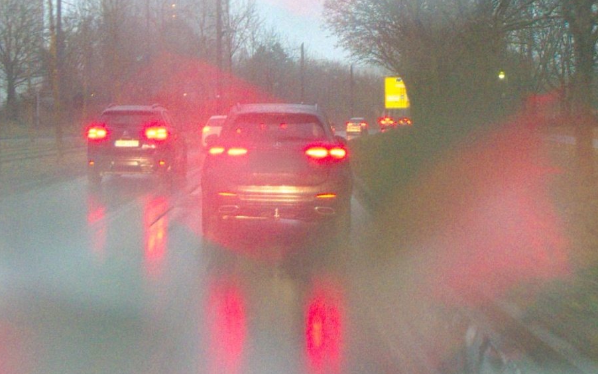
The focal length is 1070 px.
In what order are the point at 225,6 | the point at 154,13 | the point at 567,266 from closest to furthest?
the point at 567,266 → the point at 225,6 → the point at 154,13

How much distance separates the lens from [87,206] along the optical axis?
2195cm

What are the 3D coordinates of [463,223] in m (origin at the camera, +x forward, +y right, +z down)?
(13.37, 2.02, 0.42)

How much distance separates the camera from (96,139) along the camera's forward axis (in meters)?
21.8

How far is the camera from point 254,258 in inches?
482

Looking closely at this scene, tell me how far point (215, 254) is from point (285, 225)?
853 mm

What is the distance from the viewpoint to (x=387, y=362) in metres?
12.2

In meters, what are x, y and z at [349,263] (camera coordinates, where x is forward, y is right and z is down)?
(12.28, 0.57, 0.82)

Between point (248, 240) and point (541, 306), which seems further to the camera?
point (248, 240)

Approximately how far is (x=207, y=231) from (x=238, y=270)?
1.82 feet

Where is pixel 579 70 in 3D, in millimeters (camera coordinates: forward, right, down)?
(20210, 5239, -2078)

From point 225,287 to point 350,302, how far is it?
56.0 inches

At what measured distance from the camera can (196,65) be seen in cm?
1214

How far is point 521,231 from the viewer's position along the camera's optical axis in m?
12.0

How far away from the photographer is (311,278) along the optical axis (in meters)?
12.3

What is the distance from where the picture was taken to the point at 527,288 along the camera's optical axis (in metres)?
8.47

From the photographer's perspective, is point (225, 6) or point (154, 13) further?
point (154, 13)

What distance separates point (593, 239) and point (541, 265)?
151 cm

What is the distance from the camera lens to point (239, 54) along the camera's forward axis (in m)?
12.3

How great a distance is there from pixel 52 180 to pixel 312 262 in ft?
35.1

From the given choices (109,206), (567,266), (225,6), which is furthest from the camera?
(109,206)

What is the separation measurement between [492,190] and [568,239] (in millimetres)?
7310

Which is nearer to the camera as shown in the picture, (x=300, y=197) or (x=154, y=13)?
(x=300, y=197)
